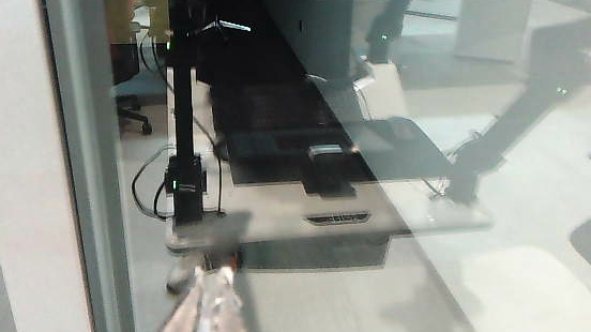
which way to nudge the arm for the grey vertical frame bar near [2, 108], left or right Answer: left
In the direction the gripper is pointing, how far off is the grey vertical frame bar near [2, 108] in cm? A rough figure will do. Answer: 10 cm
